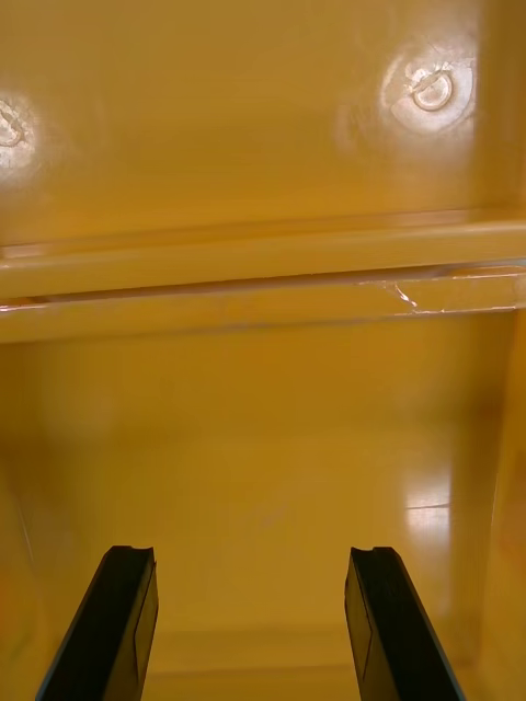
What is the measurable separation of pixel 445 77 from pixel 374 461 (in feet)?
0.683

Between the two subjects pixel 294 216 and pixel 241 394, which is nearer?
pixel 294 216

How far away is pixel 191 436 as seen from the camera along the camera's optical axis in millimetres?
258

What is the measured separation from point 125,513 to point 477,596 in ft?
0.809

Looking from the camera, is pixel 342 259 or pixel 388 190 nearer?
pixel 342 259

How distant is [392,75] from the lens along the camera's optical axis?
20.4cm

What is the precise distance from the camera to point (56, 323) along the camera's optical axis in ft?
0.564

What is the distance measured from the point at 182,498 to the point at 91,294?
154mm

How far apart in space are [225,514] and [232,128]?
0.728ft

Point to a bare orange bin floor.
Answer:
(251, 438)

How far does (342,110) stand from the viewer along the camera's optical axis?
0.682ft

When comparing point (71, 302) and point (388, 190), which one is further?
point (388, 190)

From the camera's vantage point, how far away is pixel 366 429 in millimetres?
257

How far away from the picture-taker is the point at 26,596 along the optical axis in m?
0.278

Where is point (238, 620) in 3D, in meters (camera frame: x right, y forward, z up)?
(-0.011, 0.299, -0.189)

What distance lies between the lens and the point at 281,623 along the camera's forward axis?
0.986ft

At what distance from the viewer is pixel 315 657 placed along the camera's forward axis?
309mm

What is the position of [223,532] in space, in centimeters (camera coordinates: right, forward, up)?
(-2.0, 27.8, -11.8)
